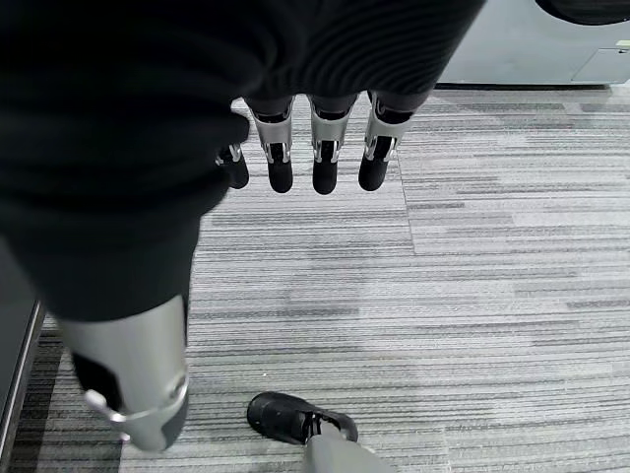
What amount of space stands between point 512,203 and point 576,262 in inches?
6.50

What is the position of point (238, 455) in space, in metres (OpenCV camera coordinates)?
(-0.100, 0.333, 0.508)

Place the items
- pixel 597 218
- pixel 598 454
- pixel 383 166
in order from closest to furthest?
pixel 383 166, pixel 598 454, pixel 597 218

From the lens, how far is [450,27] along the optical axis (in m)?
0.064

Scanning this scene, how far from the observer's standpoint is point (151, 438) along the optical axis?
8.0cm

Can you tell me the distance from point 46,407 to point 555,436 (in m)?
0.857

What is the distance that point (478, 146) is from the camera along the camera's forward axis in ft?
2.374

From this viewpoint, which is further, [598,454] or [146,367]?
[598,454]

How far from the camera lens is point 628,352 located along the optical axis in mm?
561

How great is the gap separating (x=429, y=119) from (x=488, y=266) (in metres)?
0.376

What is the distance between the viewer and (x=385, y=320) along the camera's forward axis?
58.2cm

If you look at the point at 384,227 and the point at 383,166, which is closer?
the point at 383,166

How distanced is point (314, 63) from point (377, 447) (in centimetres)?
58.3

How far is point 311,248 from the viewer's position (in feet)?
2.079

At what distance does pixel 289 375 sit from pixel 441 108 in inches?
27.82

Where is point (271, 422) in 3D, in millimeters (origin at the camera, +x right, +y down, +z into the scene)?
(-47, 274, 499)

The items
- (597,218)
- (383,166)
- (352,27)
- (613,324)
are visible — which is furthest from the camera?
(597,218)

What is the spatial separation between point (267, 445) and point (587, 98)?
3.530ft

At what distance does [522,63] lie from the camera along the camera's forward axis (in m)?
0.729

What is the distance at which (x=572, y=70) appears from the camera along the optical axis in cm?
73.0

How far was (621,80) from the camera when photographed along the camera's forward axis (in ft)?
2.432

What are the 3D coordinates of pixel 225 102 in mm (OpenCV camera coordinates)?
(-13, -26, 55)
